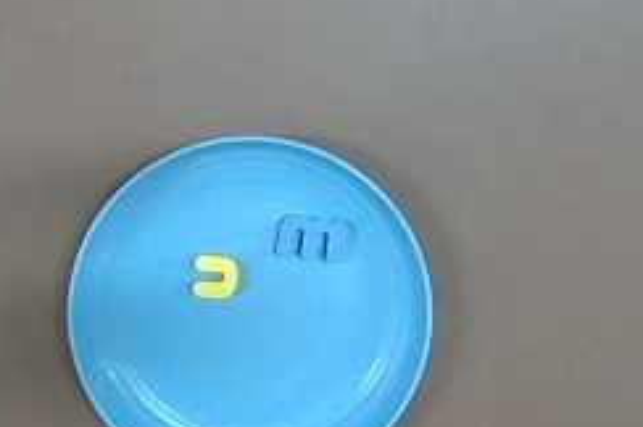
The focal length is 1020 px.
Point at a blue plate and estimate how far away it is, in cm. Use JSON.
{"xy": [249, 309], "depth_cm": 57.2}
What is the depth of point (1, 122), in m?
0.569
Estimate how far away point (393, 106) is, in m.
0.570
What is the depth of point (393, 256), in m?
0.565
